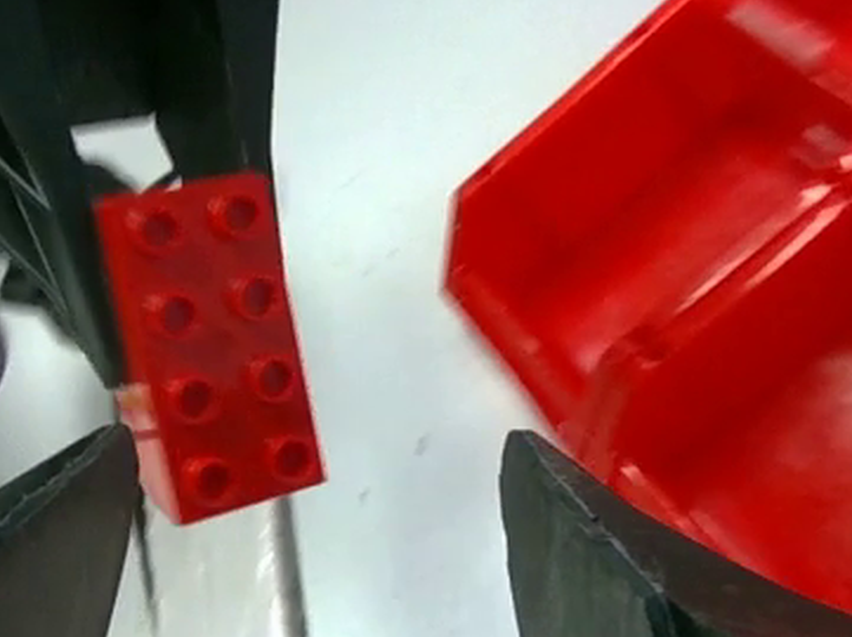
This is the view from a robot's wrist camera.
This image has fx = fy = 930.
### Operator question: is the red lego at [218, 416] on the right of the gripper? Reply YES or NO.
NO

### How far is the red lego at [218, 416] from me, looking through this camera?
179 mm

